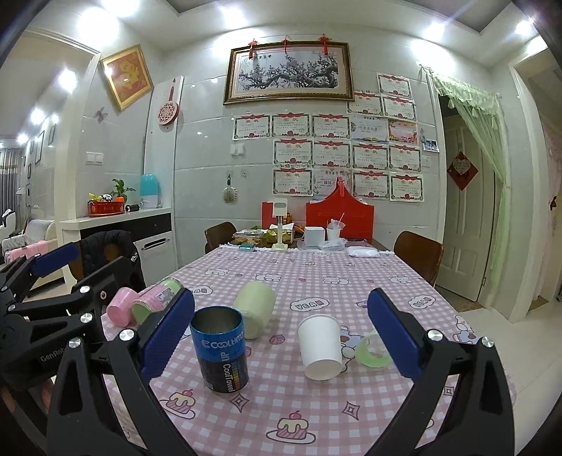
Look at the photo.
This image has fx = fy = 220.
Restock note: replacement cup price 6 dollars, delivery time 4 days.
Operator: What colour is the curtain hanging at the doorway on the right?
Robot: The curtain is pale green.
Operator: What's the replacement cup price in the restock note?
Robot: 6 dollars
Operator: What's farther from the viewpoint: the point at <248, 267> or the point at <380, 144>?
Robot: the point at <380, 144>
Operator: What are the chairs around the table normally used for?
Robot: They're for people to sit on.
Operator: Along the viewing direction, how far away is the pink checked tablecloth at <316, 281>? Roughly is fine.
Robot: 63cm
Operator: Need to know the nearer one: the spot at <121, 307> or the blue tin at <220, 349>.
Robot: the blue tin
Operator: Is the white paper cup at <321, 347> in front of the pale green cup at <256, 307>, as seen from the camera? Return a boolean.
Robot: true
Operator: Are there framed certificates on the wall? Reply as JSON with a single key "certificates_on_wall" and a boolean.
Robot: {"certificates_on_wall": true}
